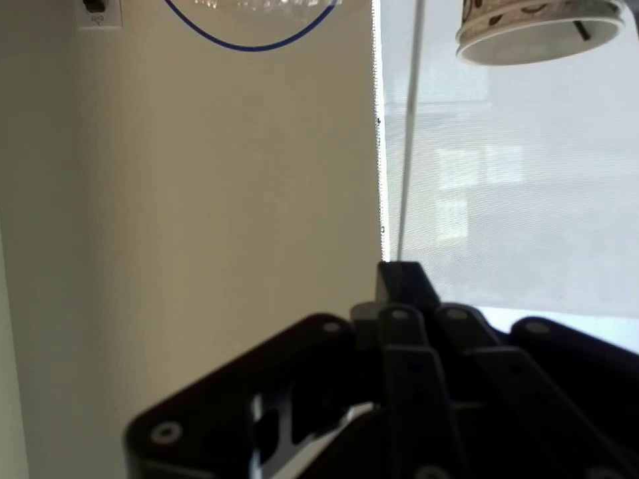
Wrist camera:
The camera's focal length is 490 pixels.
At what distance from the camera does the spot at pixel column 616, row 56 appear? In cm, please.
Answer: 88.8 cm
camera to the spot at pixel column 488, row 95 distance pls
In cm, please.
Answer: 90.1 cm
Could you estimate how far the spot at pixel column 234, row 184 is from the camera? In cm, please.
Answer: 84.1 cm
